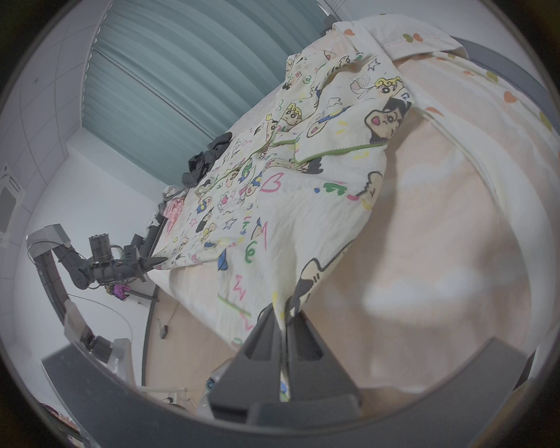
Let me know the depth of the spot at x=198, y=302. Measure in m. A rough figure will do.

0.21 m.

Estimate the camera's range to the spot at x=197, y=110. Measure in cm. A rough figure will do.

131 cm.

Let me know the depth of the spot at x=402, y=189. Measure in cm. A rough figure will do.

9 cm.

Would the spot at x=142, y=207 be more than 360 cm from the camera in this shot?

No.

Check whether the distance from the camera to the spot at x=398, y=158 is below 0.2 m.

Yes.

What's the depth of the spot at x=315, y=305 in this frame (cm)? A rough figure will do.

10 cm.

